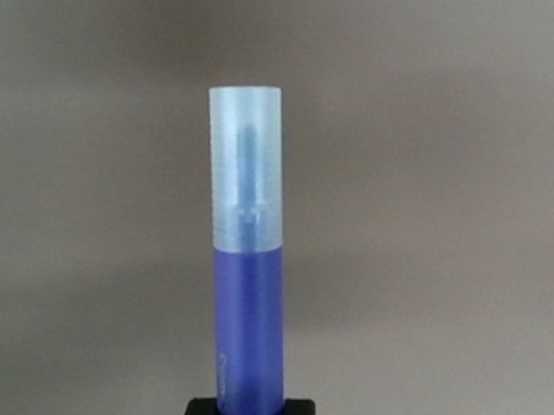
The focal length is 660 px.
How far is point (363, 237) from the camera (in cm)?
22.8
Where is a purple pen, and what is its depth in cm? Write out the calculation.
Pixel: (244, 114)
Edge pixels: (215, 338), (282, 337)
Span in pixels = sqrt((282 - 215)**2 + (338 - 337)**2) = 67 px
Physical span ~ 1.5 cm
Depth = focal length * physical span / span in pixels = 660 * 1.5 / 67 = 14.8 cm
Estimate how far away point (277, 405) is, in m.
0.150
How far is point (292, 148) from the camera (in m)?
0.210
